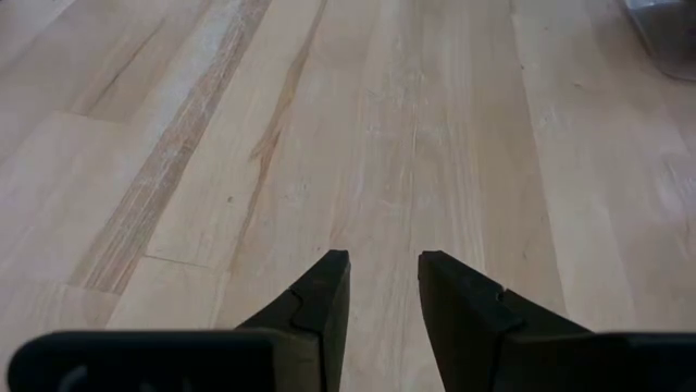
Q: Say the depth of the spot at pixel (186,286).
A: 4 inches B: 7 inches
A: B
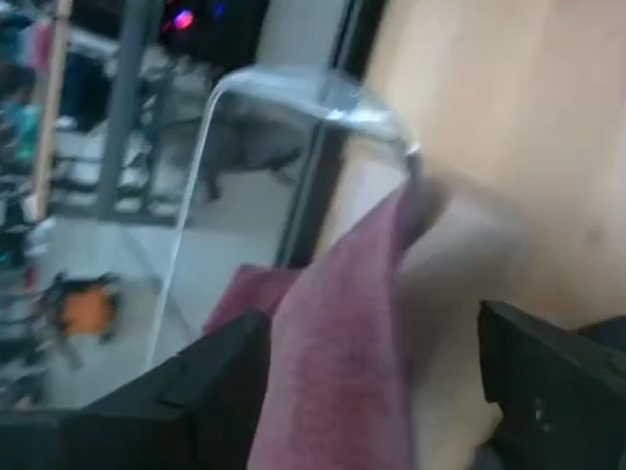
Q: Say the depth of the spot at pixel (197,75).
A: 98 inches B: 55 inches C: 17 inches D: 30 inches
A: A
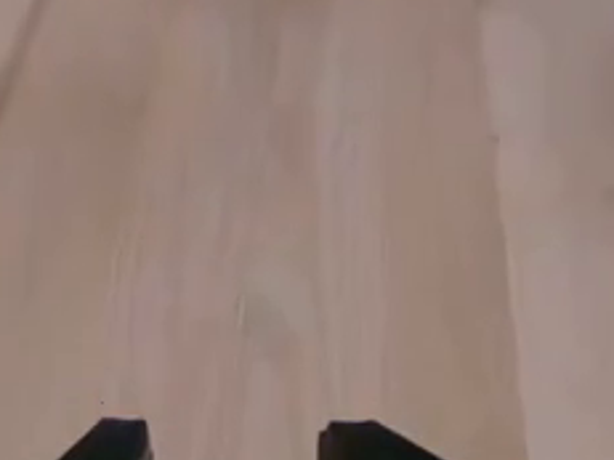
Q: Say the depth of the spot at pixel (548,25).
A: 17 inches B: 25 inches
A: A
